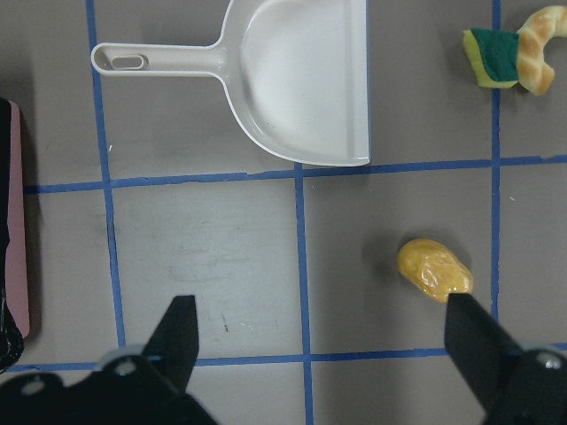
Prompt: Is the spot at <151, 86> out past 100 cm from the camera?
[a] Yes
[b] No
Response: [b]

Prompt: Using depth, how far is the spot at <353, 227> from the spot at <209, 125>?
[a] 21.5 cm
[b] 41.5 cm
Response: [a]

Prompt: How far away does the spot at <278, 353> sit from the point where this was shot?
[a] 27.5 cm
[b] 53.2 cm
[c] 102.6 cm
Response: [b]

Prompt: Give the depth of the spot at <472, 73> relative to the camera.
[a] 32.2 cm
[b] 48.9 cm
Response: [b]

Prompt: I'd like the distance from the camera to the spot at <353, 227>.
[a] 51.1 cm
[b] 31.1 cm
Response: [a]

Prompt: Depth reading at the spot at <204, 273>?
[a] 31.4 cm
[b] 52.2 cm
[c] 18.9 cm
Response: [b]

